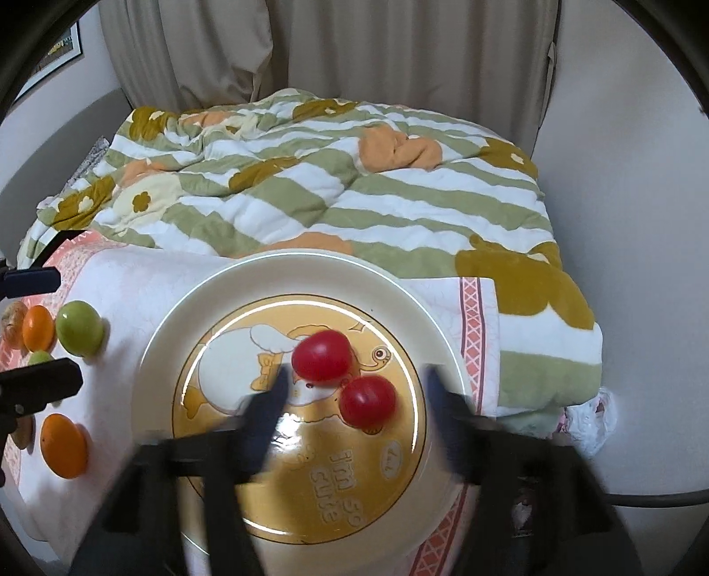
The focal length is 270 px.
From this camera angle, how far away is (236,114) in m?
0.780

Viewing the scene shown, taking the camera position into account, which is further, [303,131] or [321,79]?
[321,79]

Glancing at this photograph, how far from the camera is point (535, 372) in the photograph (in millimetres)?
271

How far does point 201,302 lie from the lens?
0.165m

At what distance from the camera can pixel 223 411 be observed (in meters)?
0.147

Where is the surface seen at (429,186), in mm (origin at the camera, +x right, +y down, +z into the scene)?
(169, -265, 567)

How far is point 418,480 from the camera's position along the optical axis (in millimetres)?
122

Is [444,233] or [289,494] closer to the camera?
[289,494]

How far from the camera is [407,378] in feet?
0.519

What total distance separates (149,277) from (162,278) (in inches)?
0.81

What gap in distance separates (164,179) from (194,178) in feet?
0.348

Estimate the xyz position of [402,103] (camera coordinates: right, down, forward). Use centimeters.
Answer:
(20.3, -86.4, 93.6)

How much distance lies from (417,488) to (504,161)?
82.2cm

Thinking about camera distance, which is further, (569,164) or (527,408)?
(569,164)

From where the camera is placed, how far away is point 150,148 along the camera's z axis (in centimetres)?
66.7

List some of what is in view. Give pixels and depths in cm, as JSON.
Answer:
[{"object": "plate", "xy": [177, 310], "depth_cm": 15.3}]

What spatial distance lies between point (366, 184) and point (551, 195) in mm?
659

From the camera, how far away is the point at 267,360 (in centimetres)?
16.6
